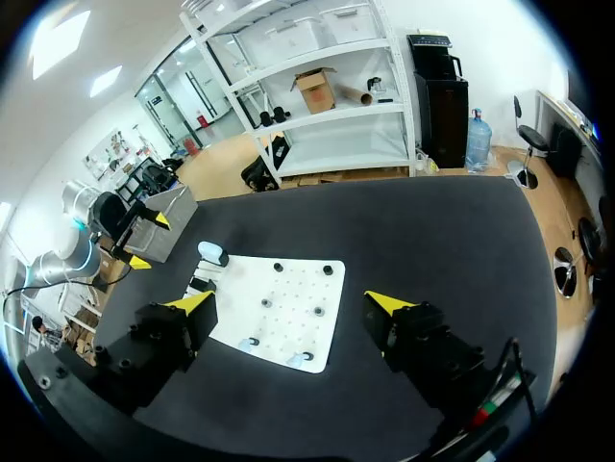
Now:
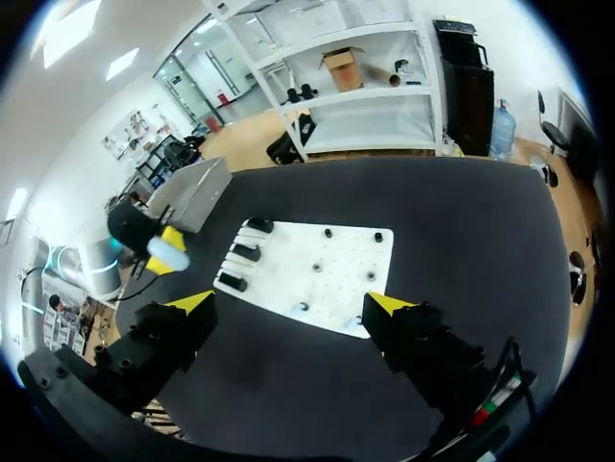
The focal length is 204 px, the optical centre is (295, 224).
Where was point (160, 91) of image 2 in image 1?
[141, 112]
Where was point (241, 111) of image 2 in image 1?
[219, 133]
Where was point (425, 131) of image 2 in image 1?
[398, 148]
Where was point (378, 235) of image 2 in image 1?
[327, 268]
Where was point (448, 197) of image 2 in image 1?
[408, 222]
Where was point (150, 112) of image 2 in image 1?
[130, 132]
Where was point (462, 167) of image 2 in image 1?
[426, 188]
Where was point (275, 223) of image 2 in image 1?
[230, 257]
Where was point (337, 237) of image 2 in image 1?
[287, 270]
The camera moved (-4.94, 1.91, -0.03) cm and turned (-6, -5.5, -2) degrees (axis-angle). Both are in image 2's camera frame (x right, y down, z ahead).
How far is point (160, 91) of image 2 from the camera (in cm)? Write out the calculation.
Same point in image 1: (141, 112)
Lens distortion: too large to triangulate
Depth ~ 289.4 cm
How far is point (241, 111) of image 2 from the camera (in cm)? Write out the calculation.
Same point in image 1: (219, 133)
Lens distortion: too large to triangulate
Depth ~ 363.7 cm
